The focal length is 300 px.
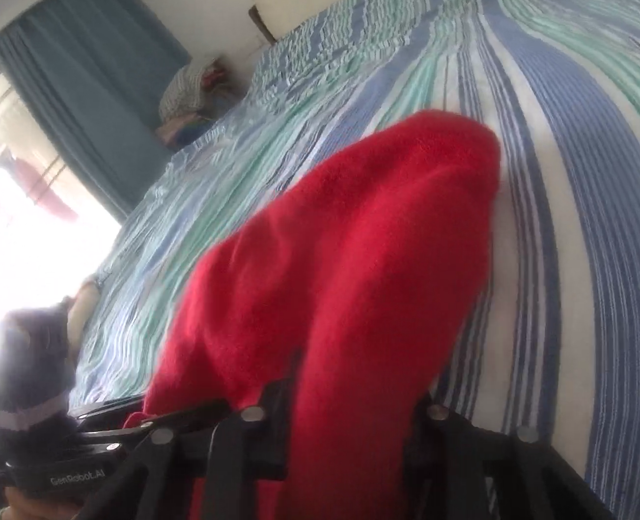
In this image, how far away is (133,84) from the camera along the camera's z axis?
150.6 centimetres

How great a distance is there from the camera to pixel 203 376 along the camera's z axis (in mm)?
124

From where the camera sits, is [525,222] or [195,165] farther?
[195,165]

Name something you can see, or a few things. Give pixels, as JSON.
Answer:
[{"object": "blue curtain", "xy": [88, 84]}]

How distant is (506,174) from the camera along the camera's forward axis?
11.9 cm

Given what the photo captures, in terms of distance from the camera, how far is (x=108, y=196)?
4.638 ft

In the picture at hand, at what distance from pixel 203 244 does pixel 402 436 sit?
26.5 centimetres

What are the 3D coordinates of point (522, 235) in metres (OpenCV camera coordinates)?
(0.077, -0.011, 0.096)

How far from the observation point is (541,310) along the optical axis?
0.251 feet

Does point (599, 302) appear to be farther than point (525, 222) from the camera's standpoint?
No

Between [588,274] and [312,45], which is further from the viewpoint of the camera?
[312,45]

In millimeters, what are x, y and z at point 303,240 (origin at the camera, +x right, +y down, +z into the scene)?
(-7, -8, 127)

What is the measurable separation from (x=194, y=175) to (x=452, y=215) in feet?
1.993

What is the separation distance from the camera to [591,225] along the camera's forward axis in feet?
0.258

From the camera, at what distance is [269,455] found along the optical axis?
0.065 metres

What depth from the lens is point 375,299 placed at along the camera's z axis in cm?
8.2

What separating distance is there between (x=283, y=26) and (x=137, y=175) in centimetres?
117.5
